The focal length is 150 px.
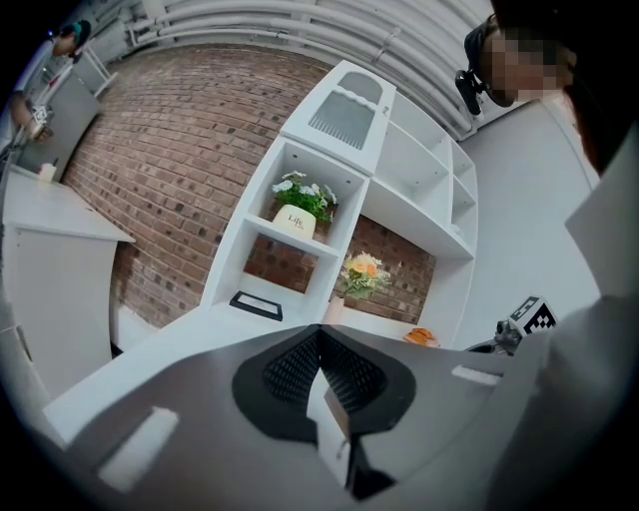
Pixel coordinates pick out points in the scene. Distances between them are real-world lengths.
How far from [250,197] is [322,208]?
8.08 inches

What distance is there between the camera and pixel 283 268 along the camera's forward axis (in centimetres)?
64.6

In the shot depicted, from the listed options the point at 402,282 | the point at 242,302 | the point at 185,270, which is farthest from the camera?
the point at 402,282

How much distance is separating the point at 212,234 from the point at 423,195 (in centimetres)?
106.0

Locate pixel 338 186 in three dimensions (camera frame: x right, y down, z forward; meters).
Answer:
(0.067, -0.229, 0.490)

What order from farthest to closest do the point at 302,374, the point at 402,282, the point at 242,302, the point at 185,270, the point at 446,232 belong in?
the point at 402,282, the point at 185,270, the point at 446,232, the point at 242,302, the point at 302,374

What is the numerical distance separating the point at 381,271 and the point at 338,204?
324 millimetres

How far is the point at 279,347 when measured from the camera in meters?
0.064

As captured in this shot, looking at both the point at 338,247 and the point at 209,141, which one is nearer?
the point at 338,247

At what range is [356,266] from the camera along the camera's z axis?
0.436m

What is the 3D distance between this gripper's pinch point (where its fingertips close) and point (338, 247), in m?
0.313

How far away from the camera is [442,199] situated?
554mm

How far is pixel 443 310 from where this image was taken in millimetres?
632

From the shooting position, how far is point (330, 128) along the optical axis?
0.381 m

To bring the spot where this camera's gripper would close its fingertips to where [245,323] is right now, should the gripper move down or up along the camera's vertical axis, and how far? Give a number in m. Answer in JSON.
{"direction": "down", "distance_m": 0.117}

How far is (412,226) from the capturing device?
1.913ft

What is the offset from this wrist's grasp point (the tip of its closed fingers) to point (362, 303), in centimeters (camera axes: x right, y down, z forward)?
(22.0, 21.7, 64.2)

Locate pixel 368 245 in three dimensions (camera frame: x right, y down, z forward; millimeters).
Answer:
(258, -40, 766)

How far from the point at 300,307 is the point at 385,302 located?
1.683 ft

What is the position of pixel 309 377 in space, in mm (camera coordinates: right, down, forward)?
(-7, 79, 78)

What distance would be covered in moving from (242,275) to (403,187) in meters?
0.914

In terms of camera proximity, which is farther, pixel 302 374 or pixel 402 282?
pixel 402 282

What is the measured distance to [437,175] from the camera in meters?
0.586

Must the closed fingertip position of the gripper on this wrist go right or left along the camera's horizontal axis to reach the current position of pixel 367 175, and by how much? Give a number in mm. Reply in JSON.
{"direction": "right", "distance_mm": 137}

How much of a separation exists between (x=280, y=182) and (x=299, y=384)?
566 millimetres

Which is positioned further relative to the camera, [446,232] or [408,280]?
[408,280]

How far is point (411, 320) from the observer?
0.847m
